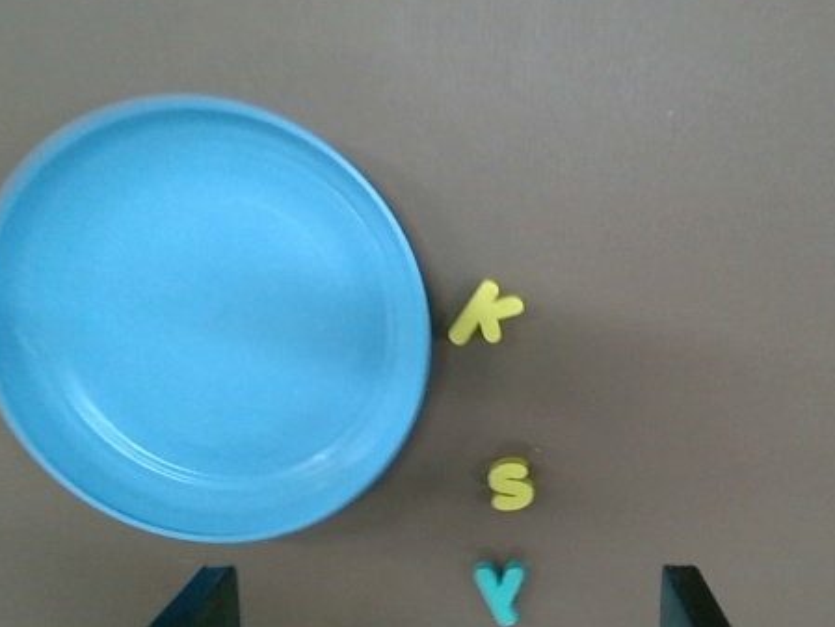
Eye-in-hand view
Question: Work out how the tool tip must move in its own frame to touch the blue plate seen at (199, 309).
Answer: left 12.8 cm / up 4.7 cm / forward 17.4 cm

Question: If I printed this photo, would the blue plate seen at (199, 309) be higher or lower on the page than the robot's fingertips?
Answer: higher

